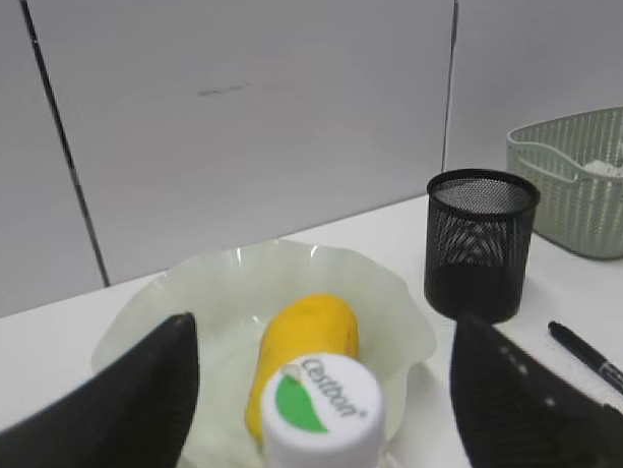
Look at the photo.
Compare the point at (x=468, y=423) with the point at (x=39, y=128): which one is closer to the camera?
The point at (x=468, y=423)
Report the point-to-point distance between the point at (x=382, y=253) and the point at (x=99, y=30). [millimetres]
~309 millimetres
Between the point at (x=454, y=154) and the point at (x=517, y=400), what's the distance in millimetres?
~544 millimetres
